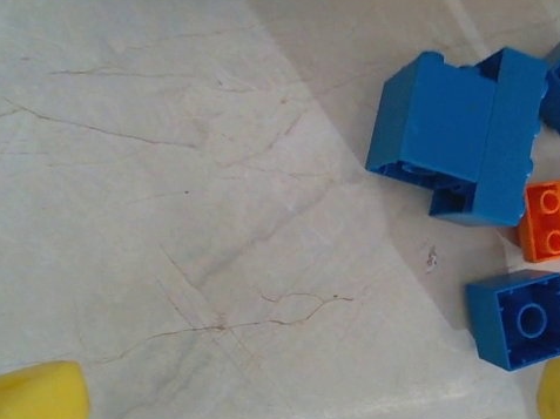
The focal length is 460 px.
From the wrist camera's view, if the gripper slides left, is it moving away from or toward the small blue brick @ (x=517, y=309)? away from
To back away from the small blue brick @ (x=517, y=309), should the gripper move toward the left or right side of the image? left
